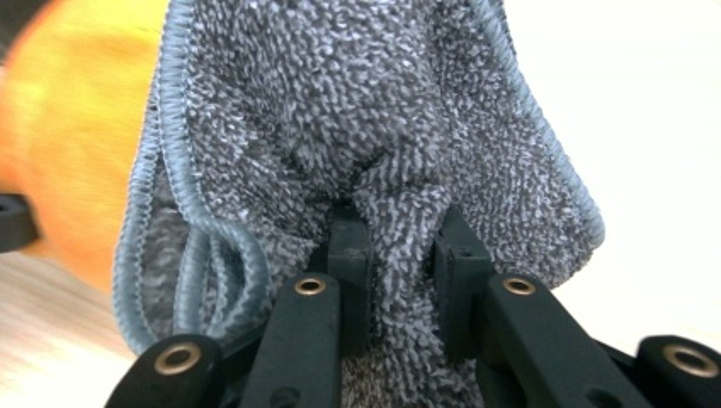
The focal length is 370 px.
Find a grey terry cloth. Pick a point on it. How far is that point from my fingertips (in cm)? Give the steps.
Where the fingertips would meet: pixel (388, 232), depth ≈ 11.2 cm
Grey terry cloth: pixel (329, 101), depth ≈ 8.4 cm
Ahead = object depth - fingertip depth = 8.4 - 11.2 = -2.8 cm
Right of the fingertips ≈ -1.6 cm
Down from the fingertips ≈ -3.2 cm
Distance = sqrt(ahead^2 + right^2 + down^2) = sqrt((-2.8)^2 + (-1.6)^2 + (-3.2)^2) = 4.5 cm
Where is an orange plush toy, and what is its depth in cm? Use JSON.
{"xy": [79, 63], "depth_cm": 9.4}
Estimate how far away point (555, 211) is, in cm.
10.4
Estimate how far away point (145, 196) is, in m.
0.086
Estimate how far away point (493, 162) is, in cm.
10.8
